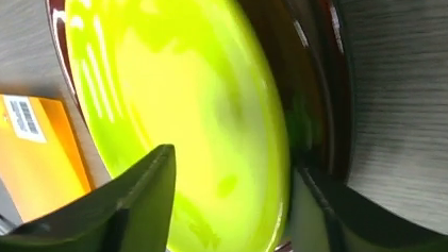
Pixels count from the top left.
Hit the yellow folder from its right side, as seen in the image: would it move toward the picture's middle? No
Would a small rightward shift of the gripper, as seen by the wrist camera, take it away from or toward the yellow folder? Away from
